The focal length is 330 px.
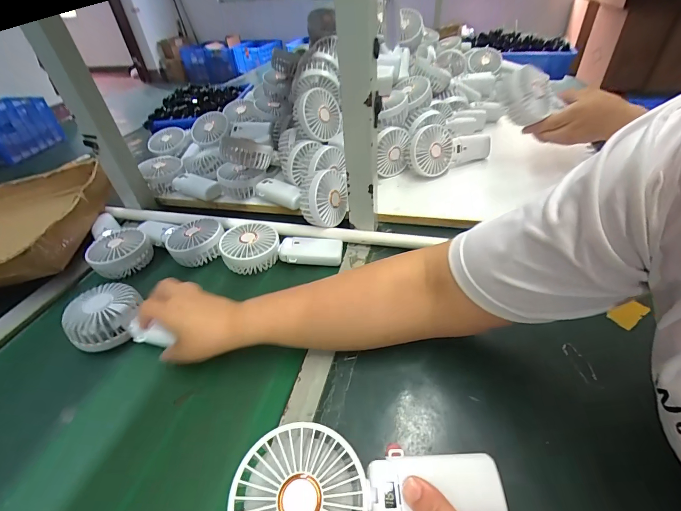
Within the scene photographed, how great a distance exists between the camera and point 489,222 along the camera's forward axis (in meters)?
0.301

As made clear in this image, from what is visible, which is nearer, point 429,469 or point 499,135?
point 429,469

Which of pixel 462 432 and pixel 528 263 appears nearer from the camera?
pixel 528 263

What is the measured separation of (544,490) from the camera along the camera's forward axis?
272 millimetres

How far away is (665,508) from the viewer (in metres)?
0.251

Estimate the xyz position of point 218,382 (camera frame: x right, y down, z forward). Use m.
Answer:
(-0.134, 0.140, 0.364)

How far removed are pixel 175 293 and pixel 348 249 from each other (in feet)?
0.823

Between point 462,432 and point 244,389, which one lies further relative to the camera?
point 244,389

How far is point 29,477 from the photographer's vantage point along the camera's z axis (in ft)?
0.986

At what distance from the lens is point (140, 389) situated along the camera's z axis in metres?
0.352

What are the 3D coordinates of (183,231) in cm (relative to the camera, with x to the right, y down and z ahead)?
(-24.9, -3.8, 52.4)

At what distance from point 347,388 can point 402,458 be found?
0.349 feet

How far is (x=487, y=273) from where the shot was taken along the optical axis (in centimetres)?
28.2

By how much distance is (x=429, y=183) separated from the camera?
609mm

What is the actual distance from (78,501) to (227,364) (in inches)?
6.26

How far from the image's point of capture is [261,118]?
71.2cm

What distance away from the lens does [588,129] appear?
0.537 m

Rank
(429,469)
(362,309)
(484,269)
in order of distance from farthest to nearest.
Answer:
(362,309) > (484,269) > (429,469)

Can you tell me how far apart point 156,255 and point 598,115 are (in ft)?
2.440

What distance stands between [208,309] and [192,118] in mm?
737

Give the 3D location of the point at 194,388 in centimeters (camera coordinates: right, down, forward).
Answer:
(-15.7, 14.3, 35.8)

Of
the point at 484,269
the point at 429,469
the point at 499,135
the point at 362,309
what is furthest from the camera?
the point at 499,135

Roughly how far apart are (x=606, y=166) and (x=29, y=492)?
1.727 feet
